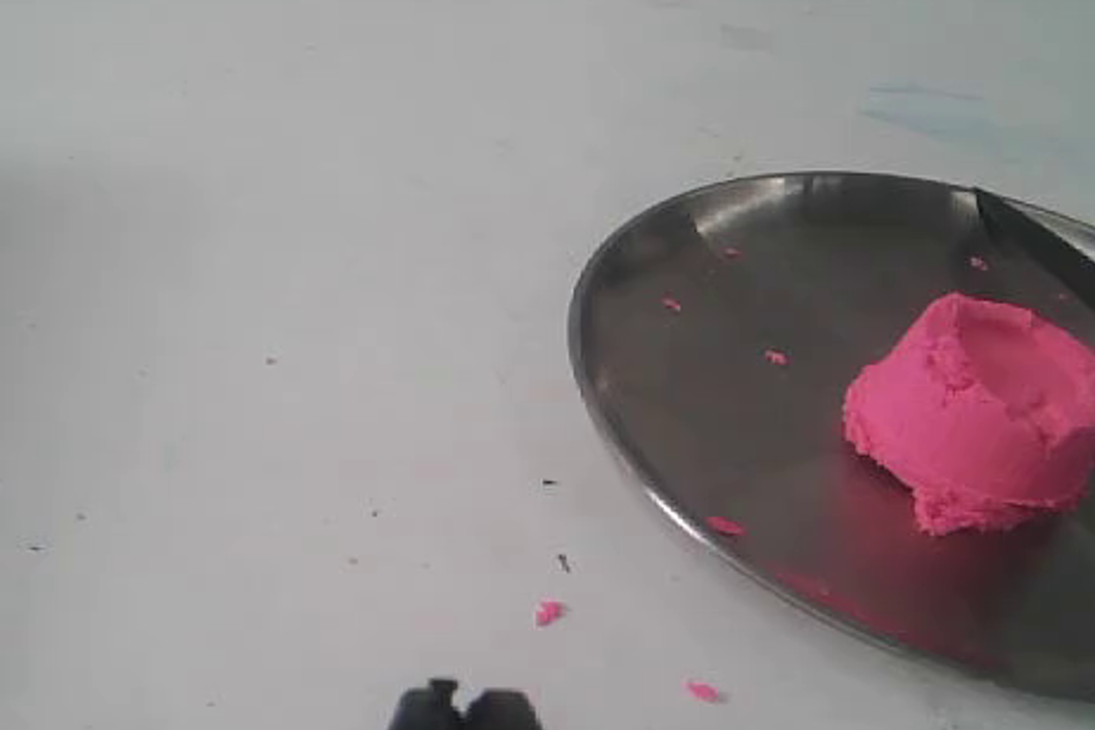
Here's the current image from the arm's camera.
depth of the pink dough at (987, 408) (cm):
33
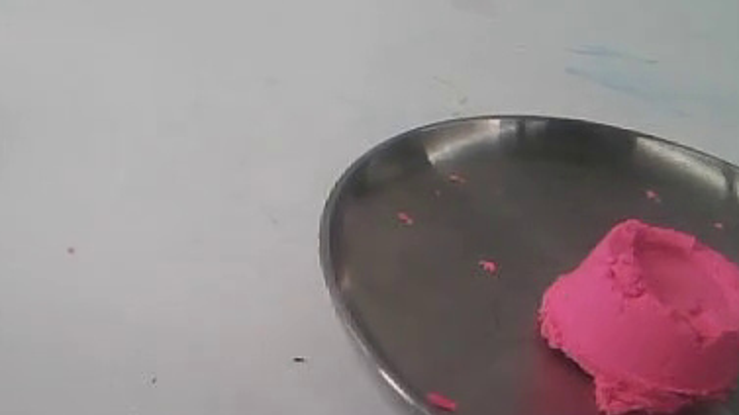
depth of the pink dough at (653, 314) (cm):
33
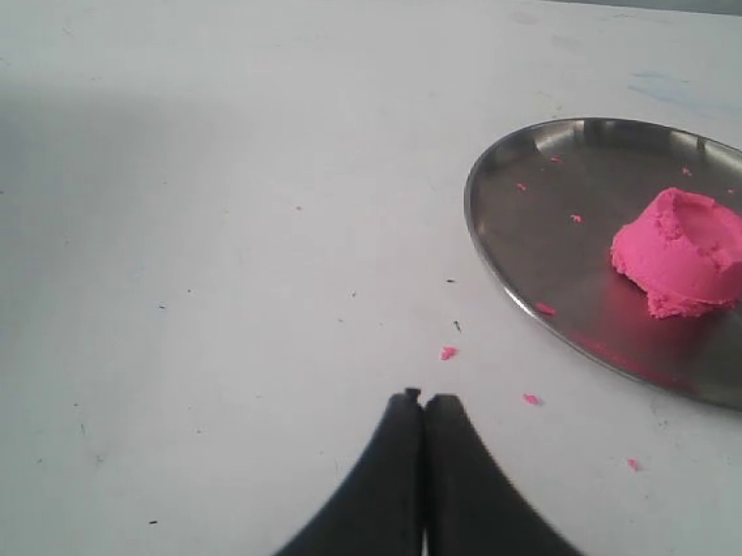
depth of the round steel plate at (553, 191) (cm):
43
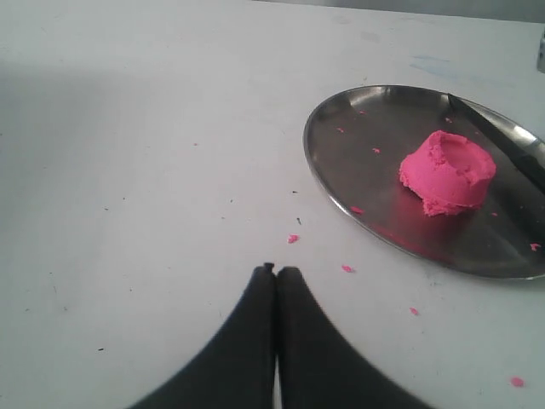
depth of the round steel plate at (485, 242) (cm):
33
